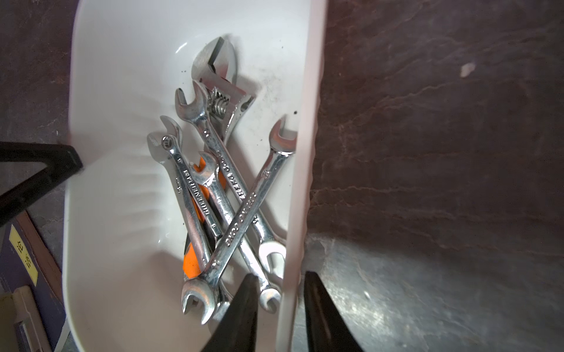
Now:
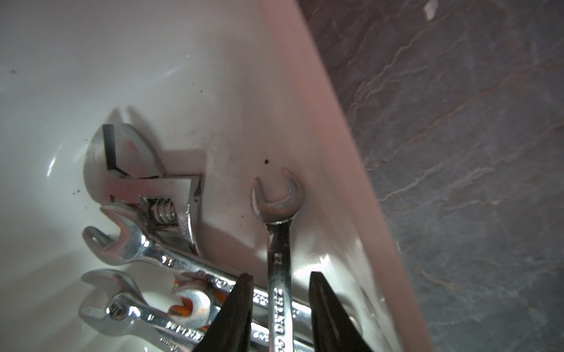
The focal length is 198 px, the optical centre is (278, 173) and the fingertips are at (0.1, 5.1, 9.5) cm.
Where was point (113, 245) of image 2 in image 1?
[186, 106]
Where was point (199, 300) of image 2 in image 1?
[209, 166]
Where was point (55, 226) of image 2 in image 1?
[163, 83]
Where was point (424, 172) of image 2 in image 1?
[398, 186]
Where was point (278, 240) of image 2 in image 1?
[273, 163]
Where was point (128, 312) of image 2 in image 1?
[171, 148]
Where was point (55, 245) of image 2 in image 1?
[156, 93]
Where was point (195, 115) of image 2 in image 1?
[270, 60]
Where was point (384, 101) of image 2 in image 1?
[396, 118]
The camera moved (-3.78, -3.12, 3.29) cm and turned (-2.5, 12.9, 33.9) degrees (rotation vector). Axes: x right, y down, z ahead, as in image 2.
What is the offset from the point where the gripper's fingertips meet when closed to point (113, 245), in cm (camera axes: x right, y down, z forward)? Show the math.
In image 1: (186, 106)
Lens distortion: small, but non-square pixels can throw off triangulation
Estimated depth ≈ 10.3 cm
Right of the camera ≈ -8.6 cm
Down from the camera ≈ 3.5 cm
Offset = (right, down, depth) - fingertips = (-8.6, 3.5, 10.3) - (0.1, 5.1, 9.5) = (-8.7, -1.6, 0.8) cm
Is that point where the fingertips would close? no
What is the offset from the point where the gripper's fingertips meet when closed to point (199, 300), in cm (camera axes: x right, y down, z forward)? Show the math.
In image 1: (209, 166)
Lens distortion: small, but non-square pixels can throw off triangulation
Estimated depth ≈ 10.4 cm
Right of the camera ≈ -4.1 cm
Down from the camera ≈ 6.2 cm
Offset = (right, down, depth) - fingertips = (-4.1, 6.2, 10.4) - (0.1, 5.1, 9.5) = (-4.2, 1.1, 0.9) cm
Is that point where the fingertips would close? maybe
